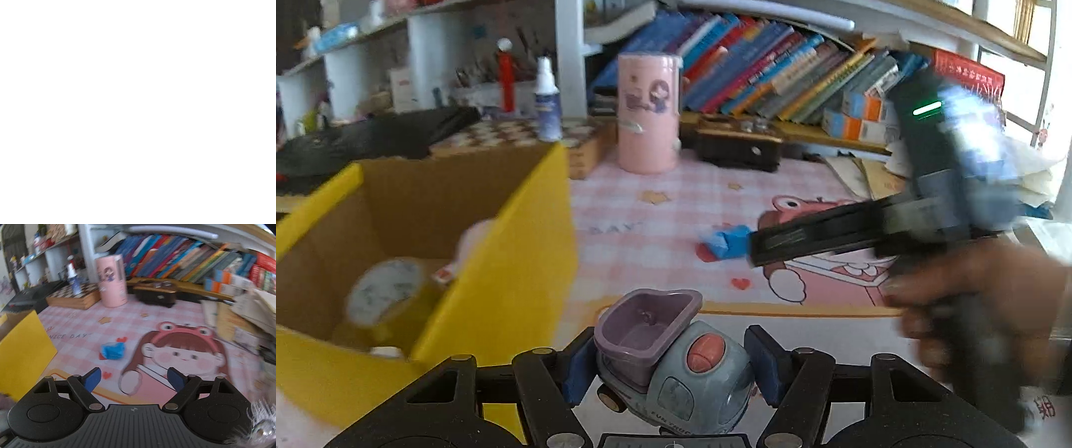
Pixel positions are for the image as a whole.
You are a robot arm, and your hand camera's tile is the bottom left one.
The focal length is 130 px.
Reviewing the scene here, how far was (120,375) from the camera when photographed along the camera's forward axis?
0.207 metres

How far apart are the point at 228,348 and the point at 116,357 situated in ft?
0.762

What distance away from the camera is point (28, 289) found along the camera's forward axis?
0.736m

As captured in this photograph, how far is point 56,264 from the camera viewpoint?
2.030 feet

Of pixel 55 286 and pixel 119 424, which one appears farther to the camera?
pixel 55 286

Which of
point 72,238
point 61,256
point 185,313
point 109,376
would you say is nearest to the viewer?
point 109,376

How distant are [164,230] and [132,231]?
0.116 m

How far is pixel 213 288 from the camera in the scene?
343 mm

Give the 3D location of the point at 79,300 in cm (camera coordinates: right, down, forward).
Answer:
(-17.7, -12.6, 38.0)

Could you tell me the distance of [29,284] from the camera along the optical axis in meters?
0.845

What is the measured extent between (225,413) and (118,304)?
379mm

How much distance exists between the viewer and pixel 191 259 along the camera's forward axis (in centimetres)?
35.7

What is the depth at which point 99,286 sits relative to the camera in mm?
356

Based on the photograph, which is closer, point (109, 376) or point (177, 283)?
point (109, 376)

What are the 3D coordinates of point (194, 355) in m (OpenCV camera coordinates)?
(0.115, 0.032, 0.221)

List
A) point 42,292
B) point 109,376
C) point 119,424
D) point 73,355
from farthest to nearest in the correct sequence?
1. point 42,292
2. point 73,355
3. point 109,376
4. point 119,424

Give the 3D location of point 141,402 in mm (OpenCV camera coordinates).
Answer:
(12, 92, 170)

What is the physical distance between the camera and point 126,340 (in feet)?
0.893

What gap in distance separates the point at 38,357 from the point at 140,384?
0.207 meters

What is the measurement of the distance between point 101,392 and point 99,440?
16.4 cm

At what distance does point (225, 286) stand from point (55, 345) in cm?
53.3

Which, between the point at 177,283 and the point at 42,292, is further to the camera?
the point at 42,292

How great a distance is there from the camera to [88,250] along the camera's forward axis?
1.279 ft
